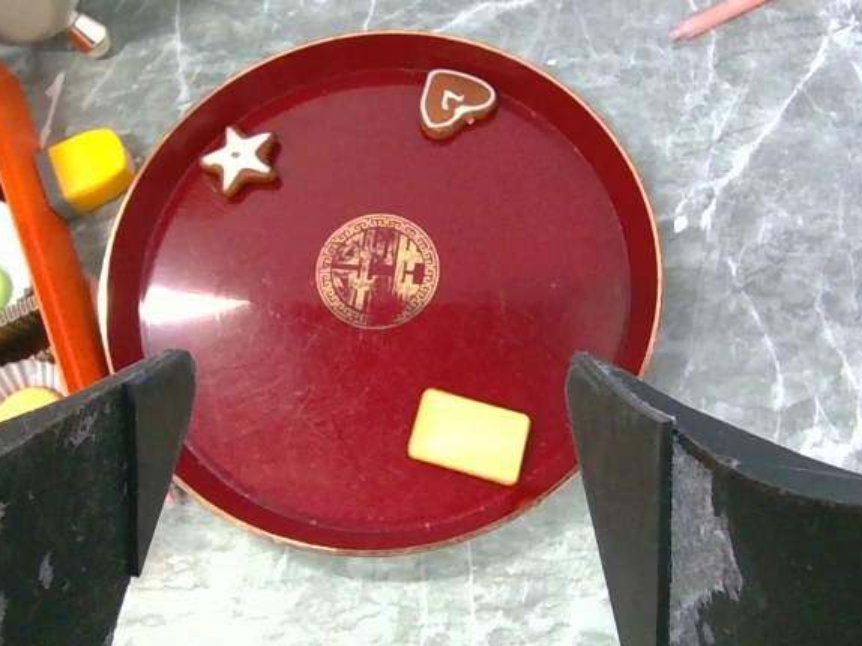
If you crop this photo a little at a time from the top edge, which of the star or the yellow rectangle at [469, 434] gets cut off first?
the star

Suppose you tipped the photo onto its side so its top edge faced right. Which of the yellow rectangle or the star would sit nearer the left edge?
the yellow rectangle

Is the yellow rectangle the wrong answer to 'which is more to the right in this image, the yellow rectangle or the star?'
no

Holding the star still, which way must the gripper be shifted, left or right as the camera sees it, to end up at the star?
left

